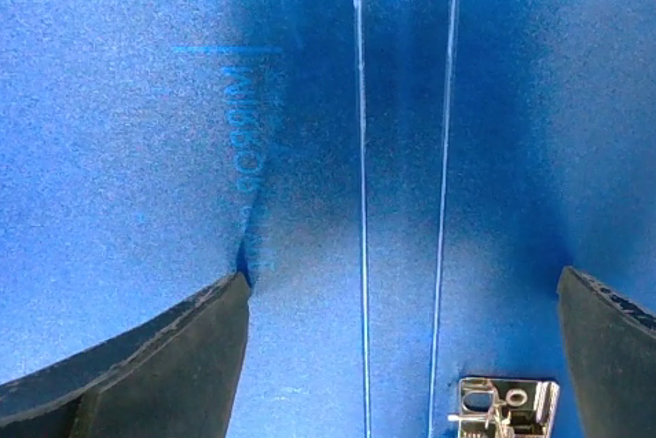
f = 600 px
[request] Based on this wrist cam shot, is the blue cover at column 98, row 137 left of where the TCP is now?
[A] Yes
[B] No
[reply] A
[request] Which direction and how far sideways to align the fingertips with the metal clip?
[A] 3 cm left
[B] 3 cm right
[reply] B
